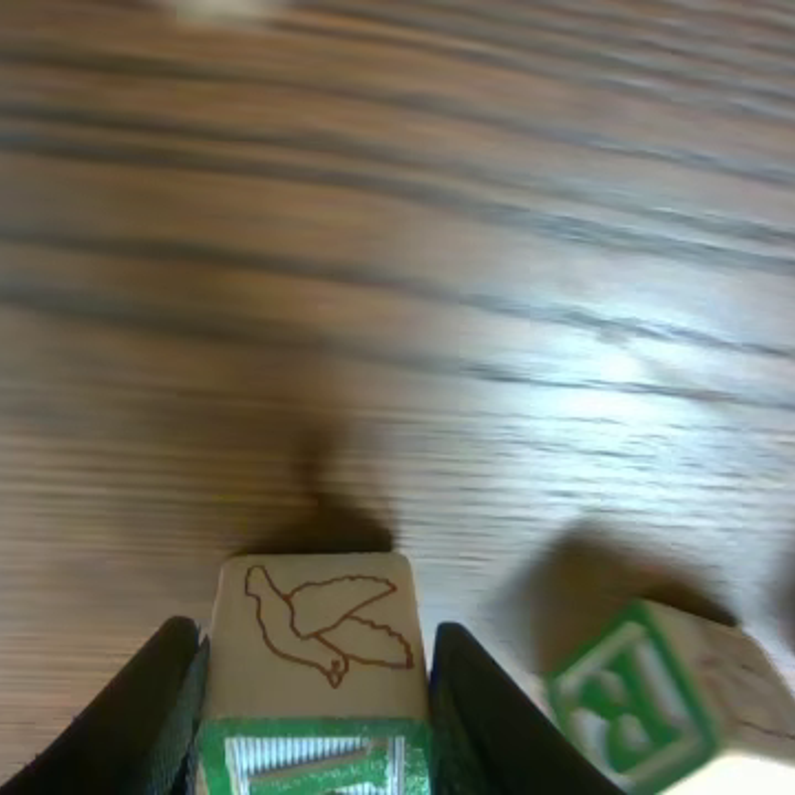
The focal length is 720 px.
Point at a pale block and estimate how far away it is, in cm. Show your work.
Pixel: (314, 729)
Opposite edges: (208, 674), (425, 674)
Size in pixels = 425 - 208 = 217 px
True size: about 2.6 cm
Distance from the camera = focal length * true size / size in pixels = 720 * 2.6 / 217 = 8.6 cm
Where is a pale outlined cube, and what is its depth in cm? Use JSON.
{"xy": [679, 714], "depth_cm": 11.2}
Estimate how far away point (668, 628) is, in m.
0.123
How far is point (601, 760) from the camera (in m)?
0.120
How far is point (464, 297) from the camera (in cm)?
9.1
